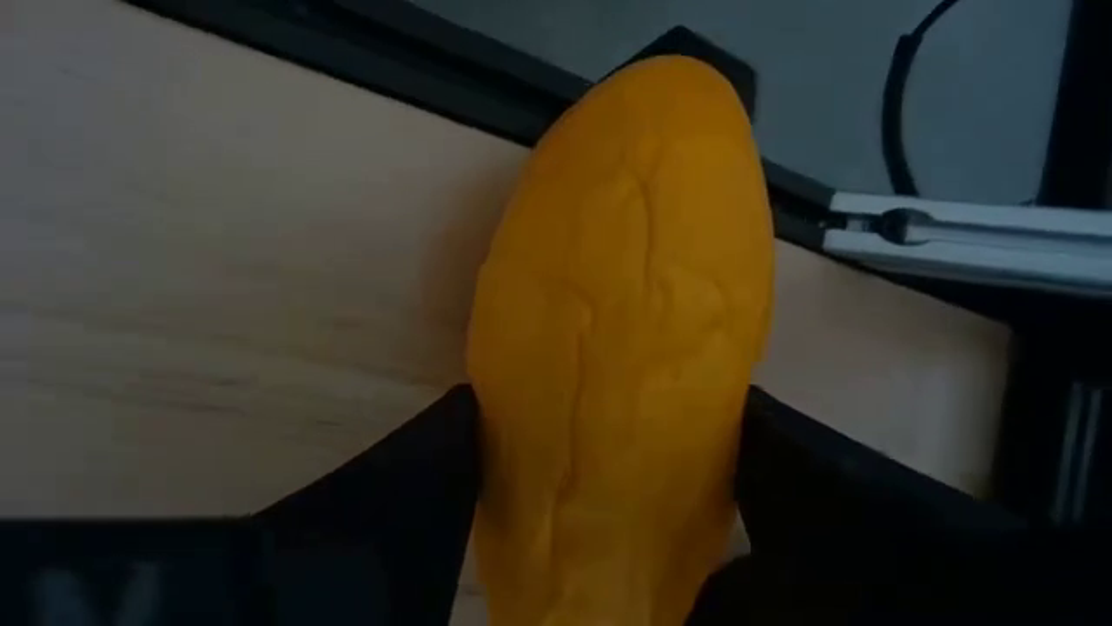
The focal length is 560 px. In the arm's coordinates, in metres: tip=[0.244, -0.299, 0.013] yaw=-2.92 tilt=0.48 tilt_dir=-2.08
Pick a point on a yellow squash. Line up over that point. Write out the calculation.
Yellow squash: pixel (622, 296)
Spot straight below the gripper: (611, 416)
Error right in the picture: about -0.009 m
Error up in the picture: about 0.022 m
Picture right, in the arm's axes = (cos(yaw), sin(yaw)) = (cos(-2.92), sin(-2.92)) = (-0.976, -0.220)
Picture up, in the arm's axes = (-sin(yaw), cos(yaw)) = (0.220, -0.976)
Move = error right * picture right + error up * picture up = -0.009 * (-0.976, -0.220) + 0.022 * (0.220, -0.976) = (0.014, -0.019) m
New position = tip + move = (0.244, -0.299) + (0.014, -0.019) = (0.258, -0.318) m
Length of the move = sqrt(0.014^2 + (-0.019)^2) = 0.024 m
Lined up to begin with (within 0.02 m)? 0.024 >= 0.02, so no
